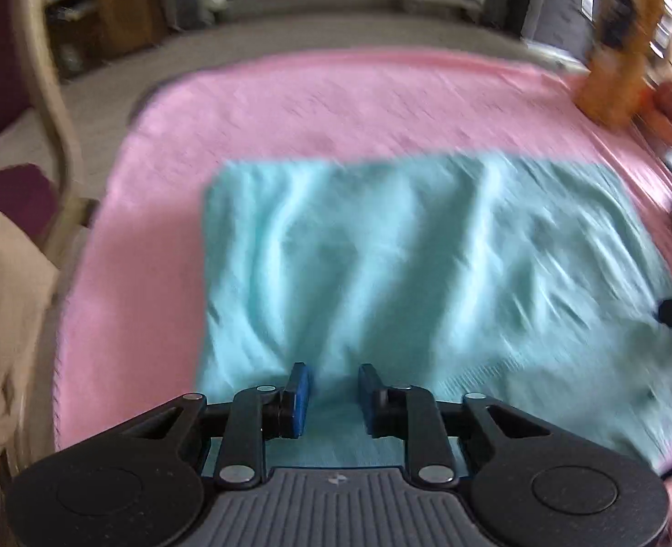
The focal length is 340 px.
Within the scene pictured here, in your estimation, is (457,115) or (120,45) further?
(120,45)

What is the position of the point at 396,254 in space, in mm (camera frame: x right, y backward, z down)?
(33, -185, -10)

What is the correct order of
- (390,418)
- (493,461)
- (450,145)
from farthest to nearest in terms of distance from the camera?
(450,145)
(390,418)
(493,461)

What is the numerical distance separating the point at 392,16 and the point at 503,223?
209.4cm

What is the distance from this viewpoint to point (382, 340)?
0.520 feet

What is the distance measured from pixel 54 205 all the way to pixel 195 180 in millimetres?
147

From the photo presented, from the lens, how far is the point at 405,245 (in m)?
0.189

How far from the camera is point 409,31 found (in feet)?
4.800

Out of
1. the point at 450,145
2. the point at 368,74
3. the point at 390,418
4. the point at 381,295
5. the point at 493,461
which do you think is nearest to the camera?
the point at 493,461

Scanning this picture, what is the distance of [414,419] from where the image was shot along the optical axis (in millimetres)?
80

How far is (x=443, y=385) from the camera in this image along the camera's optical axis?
0.147 m

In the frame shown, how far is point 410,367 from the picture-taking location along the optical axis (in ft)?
0.496

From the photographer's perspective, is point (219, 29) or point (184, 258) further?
point (219, 29)

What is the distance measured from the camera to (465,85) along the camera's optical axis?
0.329 m

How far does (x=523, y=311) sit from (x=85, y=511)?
0.202 meters

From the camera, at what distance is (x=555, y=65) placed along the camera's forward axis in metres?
1.435

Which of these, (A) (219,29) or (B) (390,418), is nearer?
(B) (390,418)

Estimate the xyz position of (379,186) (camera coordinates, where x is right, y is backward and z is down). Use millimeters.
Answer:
(28, -217, -57)

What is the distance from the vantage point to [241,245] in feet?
0.592

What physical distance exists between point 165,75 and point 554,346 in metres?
1.661

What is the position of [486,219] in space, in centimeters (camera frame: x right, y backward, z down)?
(9.7, -20.3, -3.6)

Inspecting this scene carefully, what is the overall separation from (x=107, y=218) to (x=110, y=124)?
1.174 meters

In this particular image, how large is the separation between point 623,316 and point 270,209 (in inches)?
9.48
